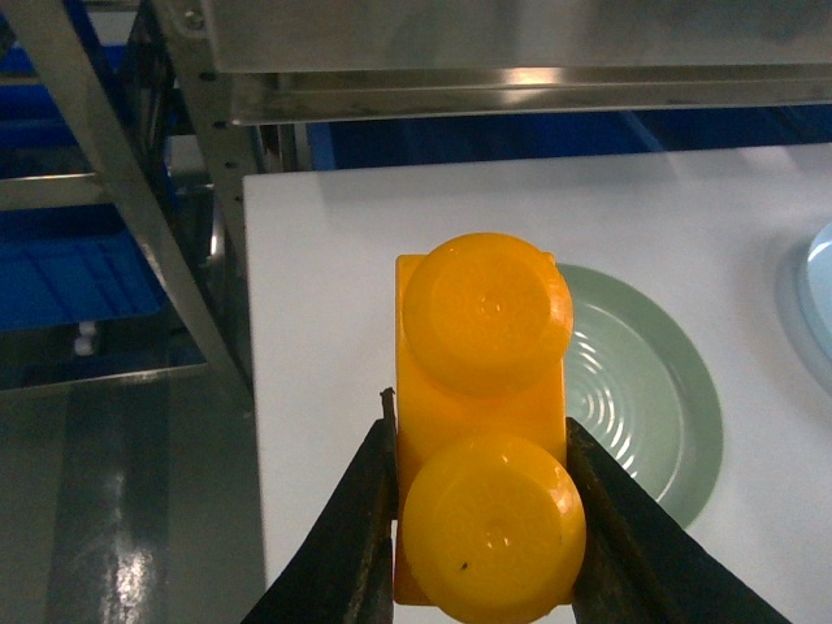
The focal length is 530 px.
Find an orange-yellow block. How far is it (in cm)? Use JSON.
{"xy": [492, 532], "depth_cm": 7.1}
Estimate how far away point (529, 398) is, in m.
0.087
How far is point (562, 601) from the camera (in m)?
0.076
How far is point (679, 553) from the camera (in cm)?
6.7
